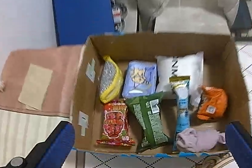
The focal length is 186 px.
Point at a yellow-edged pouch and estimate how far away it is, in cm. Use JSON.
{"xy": [109, 79], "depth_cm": 39.4}
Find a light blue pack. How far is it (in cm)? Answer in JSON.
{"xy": [140, 77], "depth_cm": 41.8}
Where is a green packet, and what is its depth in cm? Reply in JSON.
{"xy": [151, 120], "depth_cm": 35.1}
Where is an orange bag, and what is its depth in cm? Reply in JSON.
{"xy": [212, 103], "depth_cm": 35.8}
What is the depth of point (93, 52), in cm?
42.0
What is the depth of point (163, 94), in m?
0.387
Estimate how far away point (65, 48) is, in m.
0.514
